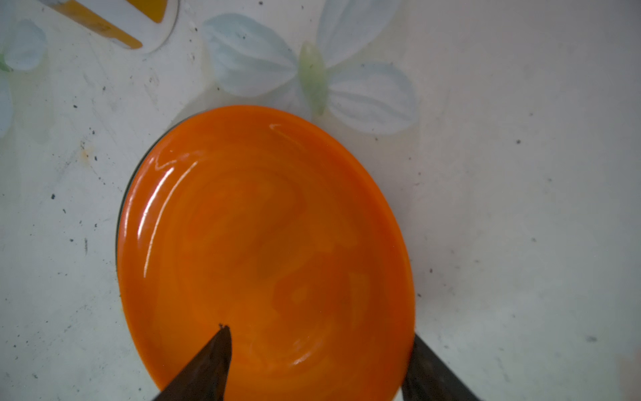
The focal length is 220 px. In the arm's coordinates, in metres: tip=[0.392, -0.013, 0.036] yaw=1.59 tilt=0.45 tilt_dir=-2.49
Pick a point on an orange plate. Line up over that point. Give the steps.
Orange plate: at (261, 244)
Going straight down, the gripper lands at: (321, 316)
Gap right in the image ≈ -0.031 m
Gap up in the image ≈ 0.033 m
Image right, in the arm's axes = (cos(yaw), sin(yaw)) = (cos(1.59), sin(1.59)) = (-0.019, 1.000)
Image up, in the arm's axes = (-sin(yaw), cos(yaw)) = (-1.000, -0.019)
Move = gap right × image right + gap up × image up = -0.031 × (-0.019, 1.000) + 0.033 × (-1.000, -0.019) = (-0.032, -0.032) m
New position = tip + move = (0.392, -0.013) + (-0.032, -0.032) = (0.360, -0.045) m
Length of the move = √((-0.032)² + (-0.032)²) = 0.045 m
Lined up already (within 0.02 m)? 0.045 ≥ 0.02, so no
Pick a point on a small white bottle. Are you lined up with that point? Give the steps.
Small white bottle: at (134, 22)
Going straight down, the gripper lands at: (321, 316)
Gap right in the image ≈ -0.091 m
Gap up in the image ≈ 0.135 m
Image right, in the arm's axes = (cos(yaw), sin(yaw)) = (cos(1.59), sin(1.59)) = (-0.019, 1.000)
Image up, in the arm's axes = (-sin(yaw), cos(yaw)) = (-1.000, -0.019)
Move = gap right × image right + gap up × image up = -0.091 × (-0.019, 1.000) + 0.135 × (-1.000, -0.019) = (-0.133, -0.094) m
New position = tip + move = (0.392, -0.013) + (-0.133, -0.094) = (0.259, -0.107) m
Length of the move = √((-0.133)² + (-0.094)²) = 0.163 m
Lined up (within 0.02 m)? 0.163 ≥ 0.02, so no
